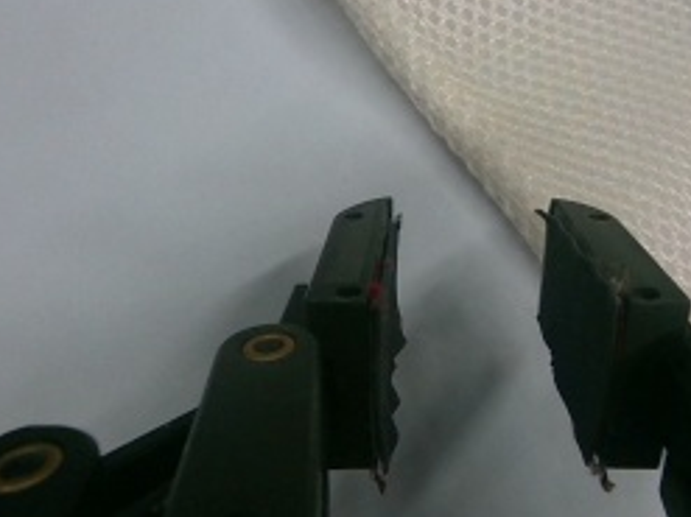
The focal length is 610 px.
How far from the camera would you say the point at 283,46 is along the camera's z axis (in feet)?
0.49

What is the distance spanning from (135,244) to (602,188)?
99 mm

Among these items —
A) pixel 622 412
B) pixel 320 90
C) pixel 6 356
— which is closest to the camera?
pixel 622 412

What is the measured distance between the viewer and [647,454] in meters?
0.07

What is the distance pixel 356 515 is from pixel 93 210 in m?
0.08

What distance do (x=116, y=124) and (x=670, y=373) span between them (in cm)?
12.3

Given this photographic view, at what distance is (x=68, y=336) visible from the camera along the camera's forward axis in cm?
12.3

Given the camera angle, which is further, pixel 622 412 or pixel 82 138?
pixel 82 138

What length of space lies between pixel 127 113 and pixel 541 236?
9.6cm

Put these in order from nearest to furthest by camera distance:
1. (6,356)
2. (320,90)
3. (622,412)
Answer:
(622,412) → (6,356) → (320,90)

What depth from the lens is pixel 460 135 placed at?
5.18 inches

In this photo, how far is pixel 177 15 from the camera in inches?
6.02

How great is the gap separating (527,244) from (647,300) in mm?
56

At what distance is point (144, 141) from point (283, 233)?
0.04m

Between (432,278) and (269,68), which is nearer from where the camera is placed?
(432,278)

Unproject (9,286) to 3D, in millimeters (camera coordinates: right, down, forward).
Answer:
(-65, 5, 127)

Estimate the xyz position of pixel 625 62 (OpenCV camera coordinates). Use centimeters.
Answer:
(6.8, -4.7, 13.8)

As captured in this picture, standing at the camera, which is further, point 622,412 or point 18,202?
point 18,202

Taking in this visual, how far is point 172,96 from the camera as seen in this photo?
0.14 metres

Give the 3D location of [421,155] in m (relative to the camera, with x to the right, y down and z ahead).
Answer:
(0.017, -0.023, 0.135)

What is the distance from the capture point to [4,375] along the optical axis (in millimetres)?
120

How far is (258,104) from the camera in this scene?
142mm

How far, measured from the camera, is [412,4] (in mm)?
139
